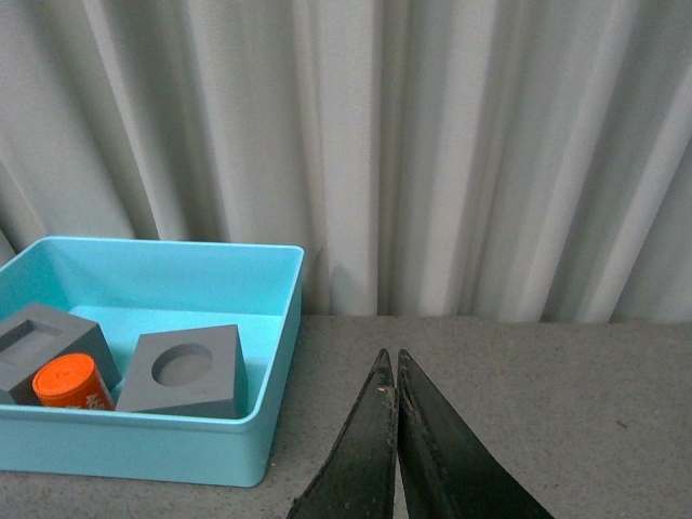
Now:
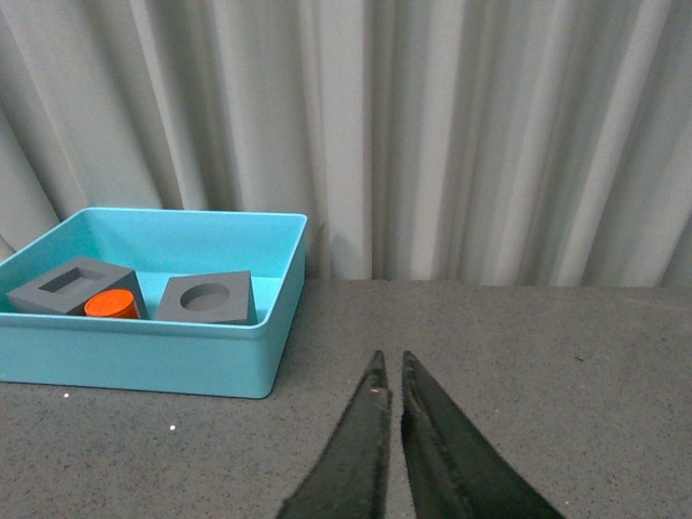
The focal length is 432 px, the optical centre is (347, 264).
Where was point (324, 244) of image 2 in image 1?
[323, 273]
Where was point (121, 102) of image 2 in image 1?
[79, 116]
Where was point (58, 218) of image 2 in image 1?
[14, 246]
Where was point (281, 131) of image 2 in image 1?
[273, 150]
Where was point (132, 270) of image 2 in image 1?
[96, 323]
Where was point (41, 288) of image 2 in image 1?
out of view
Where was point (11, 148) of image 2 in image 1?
out of view
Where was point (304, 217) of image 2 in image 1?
[300, 250]
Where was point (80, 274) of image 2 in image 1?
[34, 326]
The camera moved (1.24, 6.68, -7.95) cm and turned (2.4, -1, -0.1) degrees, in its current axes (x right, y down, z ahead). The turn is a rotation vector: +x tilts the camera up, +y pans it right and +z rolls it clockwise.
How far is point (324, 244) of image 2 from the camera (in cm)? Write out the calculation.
Same point in image 1: (323, 273)
Lens distortion: small
Without the rotation = (323, 273) rotated by (-2.4, 1, 0.1) degrees = (330, 291)
Disparity in y = 291 - 244 = 47 px
Pixels from centre = 291 - 264 = 27 px
Depth = (focal length × move down - pixels from centre × move ahead) / disparity = (432 × 6.68 - 27 × (-7.95)) / 47 = (2885.76 - (-214.65)) / 47 = 3100.41 / 47 = 66.0 cm
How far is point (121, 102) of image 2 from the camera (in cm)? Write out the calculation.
Same point in image 1: (79, 116)
Lens distortion: small
Without the rotation = (79, 116) rotated by (-2.4, 1, 0.1) degrees = (93, 137)
Disparity in y = 137 - 102 = 35 px
Pixels from centre = 137 - 264 = -127 px
Depth = (focal length × move down - pixels from centre × move ahead) / disparity = (432 × 6.68 - (-127) × (-7.95)) / 35 = (2885.76 - 1009.65) / 35 = 1876.11 / 35 = 53.6 cm
